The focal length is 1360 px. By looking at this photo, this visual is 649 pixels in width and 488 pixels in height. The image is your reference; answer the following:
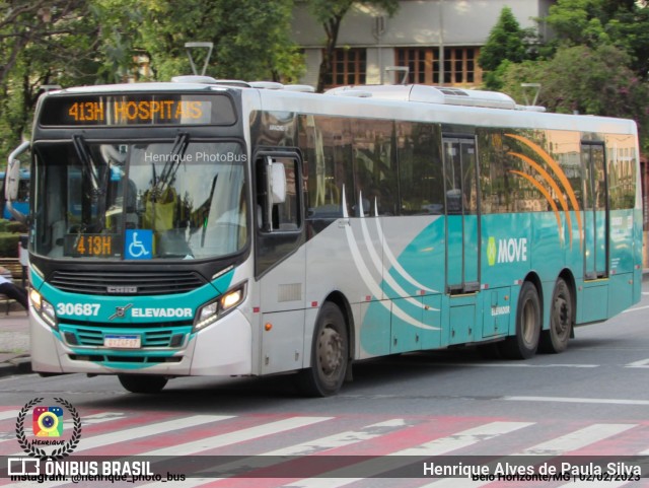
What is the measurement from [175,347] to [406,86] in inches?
226

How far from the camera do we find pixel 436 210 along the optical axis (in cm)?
1627

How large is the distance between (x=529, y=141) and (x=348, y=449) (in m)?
9.30

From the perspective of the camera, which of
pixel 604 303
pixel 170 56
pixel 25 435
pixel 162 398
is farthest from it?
pixel 170 56

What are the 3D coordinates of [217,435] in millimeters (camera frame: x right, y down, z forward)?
(-887, 1588, 11250)

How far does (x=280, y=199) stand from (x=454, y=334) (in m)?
4.47

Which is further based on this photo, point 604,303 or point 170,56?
point 170,56

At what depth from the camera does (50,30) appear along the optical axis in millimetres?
18156

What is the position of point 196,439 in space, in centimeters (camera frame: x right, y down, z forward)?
(-104, 159, 1100)

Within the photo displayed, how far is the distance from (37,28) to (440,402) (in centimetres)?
765

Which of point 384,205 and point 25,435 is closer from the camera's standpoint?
point 25,435

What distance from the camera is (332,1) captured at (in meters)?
53.5

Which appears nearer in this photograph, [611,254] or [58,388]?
[58,388]

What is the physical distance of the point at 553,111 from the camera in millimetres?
45406

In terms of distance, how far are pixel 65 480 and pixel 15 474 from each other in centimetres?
42

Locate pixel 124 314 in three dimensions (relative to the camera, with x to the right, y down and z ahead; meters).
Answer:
(-1.85, 0.65, 12.55)

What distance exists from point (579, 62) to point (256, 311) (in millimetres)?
35039

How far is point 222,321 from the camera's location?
490 inches

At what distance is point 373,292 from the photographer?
48.7 feet

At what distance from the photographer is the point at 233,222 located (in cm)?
1255

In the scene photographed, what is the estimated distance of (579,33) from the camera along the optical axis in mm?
50188

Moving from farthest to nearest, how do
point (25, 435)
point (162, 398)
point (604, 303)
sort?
point (604, 303), point (162, 398), point (25, 435)

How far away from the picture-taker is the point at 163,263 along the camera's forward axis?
1251cm
